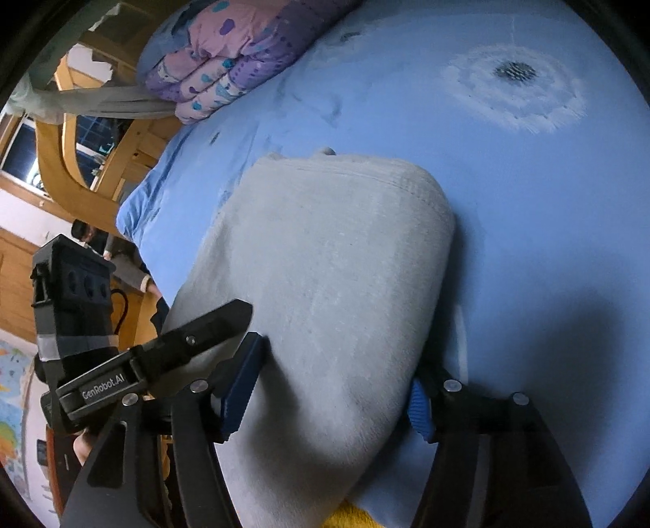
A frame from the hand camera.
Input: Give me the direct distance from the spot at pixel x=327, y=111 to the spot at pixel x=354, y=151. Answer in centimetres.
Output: 8.8 centimetres.
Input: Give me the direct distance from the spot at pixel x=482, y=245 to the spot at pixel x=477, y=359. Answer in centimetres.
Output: 5.2 centimetres.
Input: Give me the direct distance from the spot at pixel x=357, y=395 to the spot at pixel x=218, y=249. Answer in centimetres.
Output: 12.6 centimetres.
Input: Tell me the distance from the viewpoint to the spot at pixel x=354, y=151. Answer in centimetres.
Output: 17.6 centimetres.
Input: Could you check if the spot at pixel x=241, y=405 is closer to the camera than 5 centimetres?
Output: Nope.
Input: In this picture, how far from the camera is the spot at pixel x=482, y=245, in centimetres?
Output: 10.0 centimetres.
